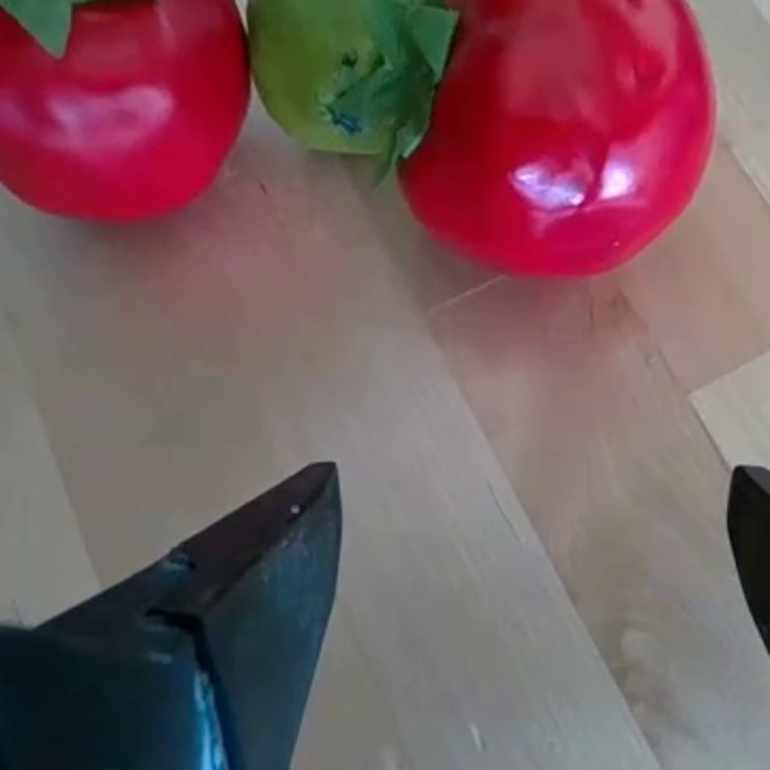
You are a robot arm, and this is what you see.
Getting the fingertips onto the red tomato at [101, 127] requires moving 8.5 cm to the left, 5.5 cm up and 5.0 cm forward.
